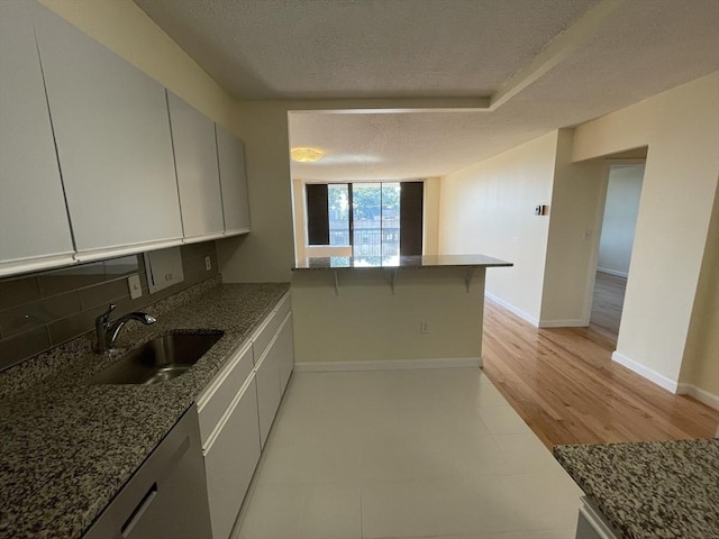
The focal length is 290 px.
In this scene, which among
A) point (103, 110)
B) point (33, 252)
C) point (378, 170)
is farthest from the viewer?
point (378, 170)

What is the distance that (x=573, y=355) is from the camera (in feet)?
10.5

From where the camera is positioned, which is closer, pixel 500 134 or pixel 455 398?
pixel 455 398

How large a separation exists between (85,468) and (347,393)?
6.55 feet

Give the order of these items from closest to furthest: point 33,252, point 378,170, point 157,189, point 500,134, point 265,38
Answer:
point 33,252
point 157,189
point 265,38
point 500,134
point 378,170

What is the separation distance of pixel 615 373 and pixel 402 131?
131 inches

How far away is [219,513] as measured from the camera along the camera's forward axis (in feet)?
3.95

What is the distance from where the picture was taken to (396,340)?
2.92 metres

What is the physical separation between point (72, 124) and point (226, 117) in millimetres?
1686

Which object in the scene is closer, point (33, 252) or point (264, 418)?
point (33, 252)

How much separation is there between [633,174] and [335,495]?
8.44m

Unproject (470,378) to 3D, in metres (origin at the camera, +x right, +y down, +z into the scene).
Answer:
(1.03, 1.02, 2.74)

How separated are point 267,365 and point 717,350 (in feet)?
11.0

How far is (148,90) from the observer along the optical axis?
130 cm

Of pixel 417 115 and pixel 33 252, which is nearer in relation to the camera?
pixel 33 252

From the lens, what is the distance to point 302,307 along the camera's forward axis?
112 inches

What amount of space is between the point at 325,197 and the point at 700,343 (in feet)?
23.7

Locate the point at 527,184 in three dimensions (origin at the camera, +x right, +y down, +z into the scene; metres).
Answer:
(2.36, -1.19, 4.14)

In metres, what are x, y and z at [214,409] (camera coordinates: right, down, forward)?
(-0.58, 0.56, 1.18)

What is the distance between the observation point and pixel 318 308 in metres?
2.85

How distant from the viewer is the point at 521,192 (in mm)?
4293

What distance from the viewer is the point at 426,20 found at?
5.11 ft

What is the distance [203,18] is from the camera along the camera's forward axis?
5.00ft
